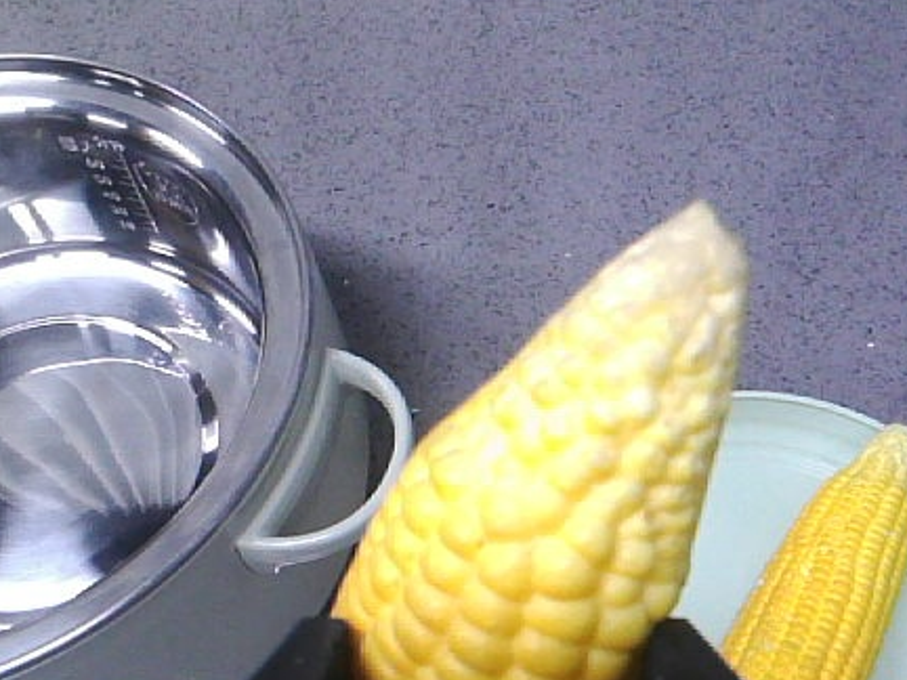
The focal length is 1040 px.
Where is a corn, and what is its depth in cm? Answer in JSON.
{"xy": [519, 567], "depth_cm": 10.2}
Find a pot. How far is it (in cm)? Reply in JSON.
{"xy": [99, 416], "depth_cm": 43.8}
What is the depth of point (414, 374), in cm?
47.0
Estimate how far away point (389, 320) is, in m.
0.485
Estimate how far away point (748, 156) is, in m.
0.526
